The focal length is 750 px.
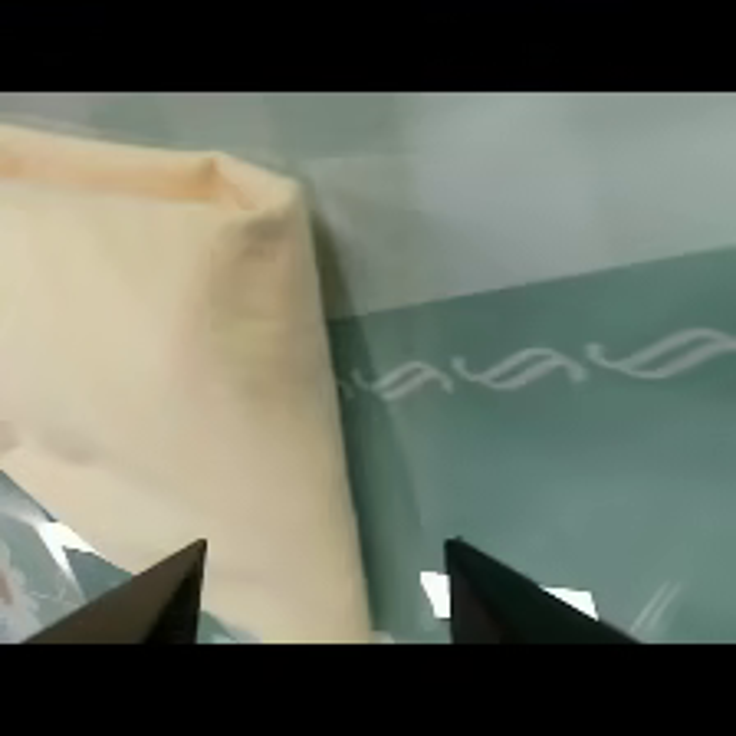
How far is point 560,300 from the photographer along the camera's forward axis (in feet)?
0.526

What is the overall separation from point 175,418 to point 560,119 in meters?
0.142

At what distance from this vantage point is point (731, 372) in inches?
5.57

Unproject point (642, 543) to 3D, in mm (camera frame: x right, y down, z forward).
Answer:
(72, 30, 167)

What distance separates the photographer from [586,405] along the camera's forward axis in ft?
0.541

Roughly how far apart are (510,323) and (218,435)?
98 mm

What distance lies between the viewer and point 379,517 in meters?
0.228

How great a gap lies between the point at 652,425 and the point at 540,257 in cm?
4.2

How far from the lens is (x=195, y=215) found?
0.200 m

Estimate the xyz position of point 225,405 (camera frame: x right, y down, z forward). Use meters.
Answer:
(-0.028, -0.001, 0.221)

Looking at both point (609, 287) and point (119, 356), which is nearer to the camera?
point (609, 287)

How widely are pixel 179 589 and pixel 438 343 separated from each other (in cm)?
8.5

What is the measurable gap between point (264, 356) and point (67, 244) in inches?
3.37

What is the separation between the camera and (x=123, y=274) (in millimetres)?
229

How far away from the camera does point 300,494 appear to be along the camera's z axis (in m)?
0.225

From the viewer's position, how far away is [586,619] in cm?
14.5

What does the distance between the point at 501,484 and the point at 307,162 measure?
0.096 metres

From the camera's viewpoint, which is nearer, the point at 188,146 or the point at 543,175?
the point at 543,175

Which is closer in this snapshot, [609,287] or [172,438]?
[609,287]

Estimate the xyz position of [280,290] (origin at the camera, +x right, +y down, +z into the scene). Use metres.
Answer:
(-0.010, -0.031, 0.199)

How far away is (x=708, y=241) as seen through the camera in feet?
0.449
